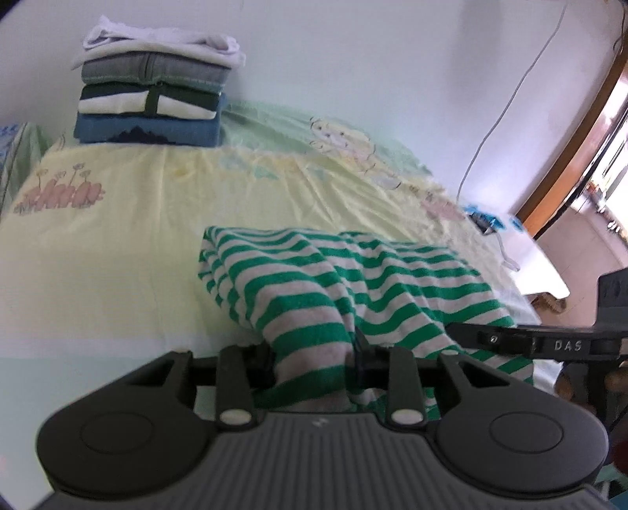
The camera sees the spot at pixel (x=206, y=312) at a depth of 229 millimetres.
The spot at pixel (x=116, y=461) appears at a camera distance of 35 millimetres.
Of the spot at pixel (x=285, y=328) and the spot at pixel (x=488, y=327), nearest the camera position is the spot at pixel (x=285, y=328).
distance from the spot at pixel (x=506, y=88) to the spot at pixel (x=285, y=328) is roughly 1017 millimetres
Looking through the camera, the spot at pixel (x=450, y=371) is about 79 millimetres away.
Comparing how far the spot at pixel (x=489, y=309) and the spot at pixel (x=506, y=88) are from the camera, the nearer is the spot at pixel (x=489, y=309).
